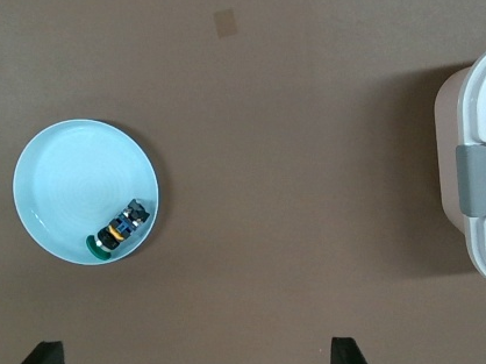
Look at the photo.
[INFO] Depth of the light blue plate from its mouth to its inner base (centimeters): 1.4
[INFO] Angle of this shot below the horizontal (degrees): 79
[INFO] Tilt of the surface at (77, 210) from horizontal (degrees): 1
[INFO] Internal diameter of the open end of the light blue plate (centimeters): 17.4
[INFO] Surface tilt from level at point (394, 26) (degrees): 0
